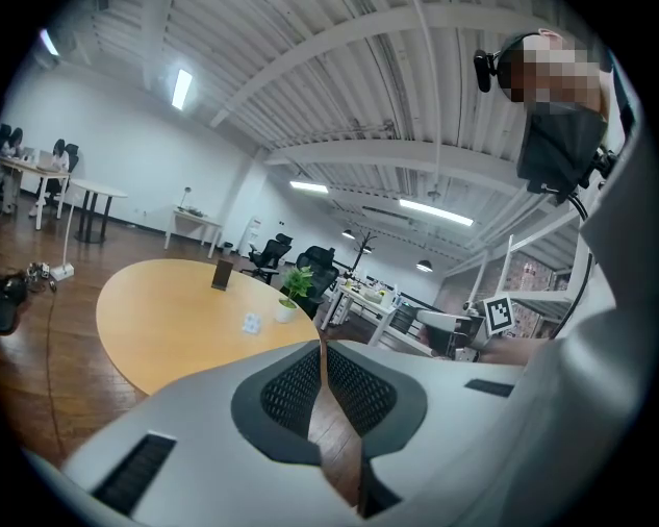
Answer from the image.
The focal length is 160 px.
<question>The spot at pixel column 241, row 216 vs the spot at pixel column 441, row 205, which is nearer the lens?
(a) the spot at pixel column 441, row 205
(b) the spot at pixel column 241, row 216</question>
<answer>(a)</answer>
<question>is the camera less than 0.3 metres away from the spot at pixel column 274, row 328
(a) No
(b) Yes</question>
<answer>(a)</answer>
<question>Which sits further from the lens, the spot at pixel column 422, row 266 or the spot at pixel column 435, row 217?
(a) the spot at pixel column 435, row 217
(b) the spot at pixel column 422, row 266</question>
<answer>(b)</answer>
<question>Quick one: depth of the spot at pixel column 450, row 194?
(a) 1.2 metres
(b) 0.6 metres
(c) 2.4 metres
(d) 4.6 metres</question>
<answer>(c)</answer>
